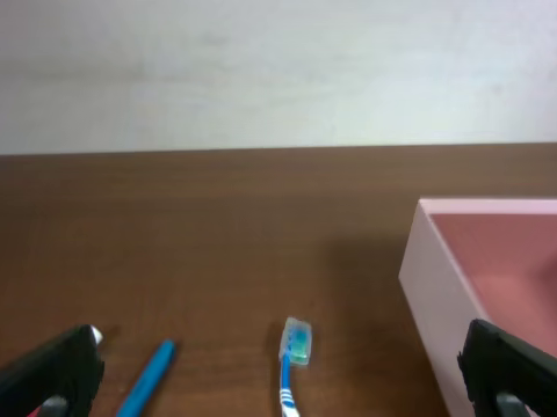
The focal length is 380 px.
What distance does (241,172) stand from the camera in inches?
22.04

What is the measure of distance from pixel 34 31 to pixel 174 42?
18.8 cm

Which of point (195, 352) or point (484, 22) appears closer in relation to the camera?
point (195, 352)

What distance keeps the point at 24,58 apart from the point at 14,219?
24.1 centimetres

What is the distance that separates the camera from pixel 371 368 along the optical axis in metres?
0.289

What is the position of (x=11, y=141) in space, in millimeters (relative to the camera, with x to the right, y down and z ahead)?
(-422, -105, 596)

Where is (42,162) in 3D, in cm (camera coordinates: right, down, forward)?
(-36.6, -7.1, 58.5)

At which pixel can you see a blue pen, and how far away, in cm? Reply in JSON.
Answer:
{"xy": [147, 379], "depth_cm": 26.8}

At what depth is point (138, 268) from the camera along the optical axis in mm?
385

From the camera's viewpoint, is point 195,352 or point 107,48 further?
point 107,48

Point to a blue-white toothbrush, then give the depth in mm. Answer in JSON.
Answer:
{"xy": [293, 359], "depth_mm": 284}

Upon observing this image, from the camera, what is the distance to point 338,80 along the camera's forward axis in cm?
58.0

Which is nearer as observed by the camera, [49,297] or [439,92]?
[49,297]

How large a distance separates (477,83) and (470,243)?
0.369 m

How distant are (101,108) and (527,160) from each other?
26.72 inches

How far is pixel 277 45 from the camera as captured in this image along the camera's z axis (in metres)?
0.548

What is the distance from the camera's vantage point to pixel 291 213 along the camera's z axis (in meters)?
0.469

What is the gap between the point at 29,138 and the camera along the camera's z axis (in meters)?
0.595

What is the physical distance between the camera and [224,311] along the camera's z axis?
33.8 centimetres
